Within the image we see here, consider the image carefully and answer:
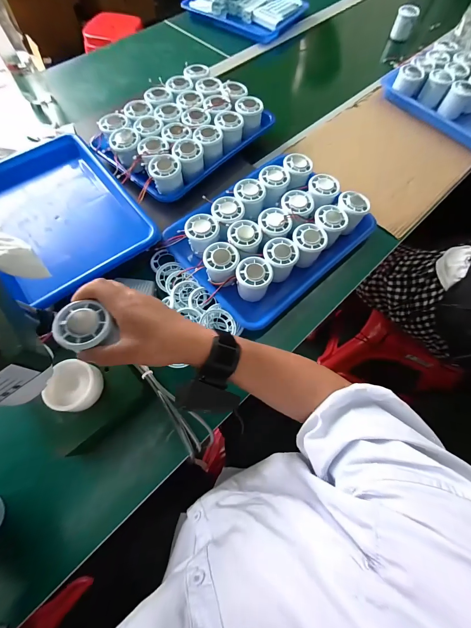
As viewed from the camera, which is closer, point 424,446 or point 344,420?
point 424,446

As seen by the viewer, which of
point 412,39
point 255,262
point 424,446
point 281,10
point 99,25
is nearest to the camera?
point 424,446

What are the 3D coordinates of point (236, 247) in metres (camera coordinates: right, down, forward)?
(0.001, -0.108, 0.434)

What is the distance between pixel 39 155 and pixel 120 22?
170.8 cm

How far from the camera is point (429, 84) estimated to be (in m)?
0.647

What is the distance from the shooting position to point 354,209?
18.33 inches

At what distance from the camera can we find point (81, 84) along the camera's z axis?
73.7cm

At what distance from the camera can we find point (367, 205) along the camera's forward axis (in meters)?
0.472

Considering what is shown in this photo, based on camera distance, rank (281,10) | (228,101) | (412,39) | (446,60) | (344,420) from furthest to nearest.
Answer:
(412,39)
(281,10)
(446,60)
(228,101)
(344,420)

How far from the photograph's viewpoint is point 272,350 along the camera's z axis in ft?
1.082

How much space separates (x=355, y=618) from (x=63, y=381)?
0.359 metres

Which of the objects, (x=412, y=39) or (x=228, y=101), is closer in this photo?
(x=228, y=101)

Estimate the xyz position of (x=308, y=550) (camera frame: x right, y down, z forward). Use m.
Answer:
(0.056, 0.182, 0.206)

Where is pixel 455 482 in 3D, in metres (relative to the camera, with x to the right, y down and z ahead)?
(0.164, 0.125, 0.199)

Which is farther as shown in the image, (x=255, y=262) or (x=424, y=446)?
(x=255, y=262)

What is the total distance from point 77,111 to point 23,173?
12.16 inches

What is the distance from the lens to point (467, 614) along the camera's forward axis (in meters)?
0.136

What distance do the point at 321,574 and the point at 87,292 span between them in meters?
0.309

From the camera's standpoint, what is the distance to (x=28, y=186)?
1.691 feet

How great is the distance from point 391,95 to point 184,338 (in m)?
0.815

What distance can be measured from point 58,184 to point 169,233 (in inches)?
10.29

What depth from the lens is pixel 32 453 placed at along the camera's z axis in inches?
16.61

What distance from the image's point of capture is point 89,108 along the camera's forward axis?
703mm
